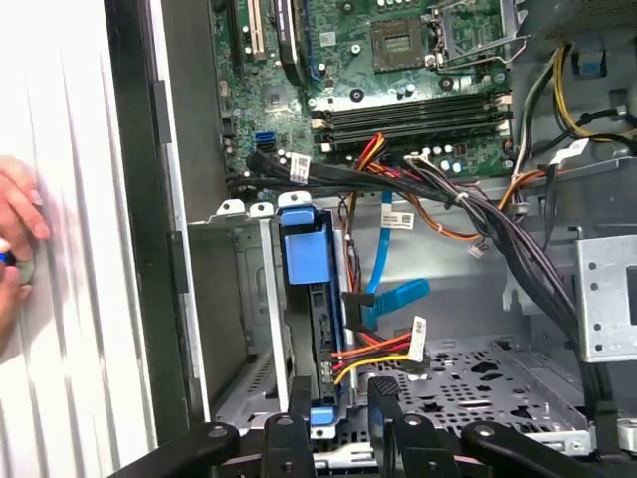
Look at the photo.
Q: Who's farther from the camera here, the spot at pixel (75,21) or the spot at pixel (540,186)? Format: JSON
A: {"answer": "spot at pixel (75,21)"}
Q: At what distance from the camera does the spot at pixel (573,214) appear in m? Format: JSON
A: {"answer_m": 0.247}
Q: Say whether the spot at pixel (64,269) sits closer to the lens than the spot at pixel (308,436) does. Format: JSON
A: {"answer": false}
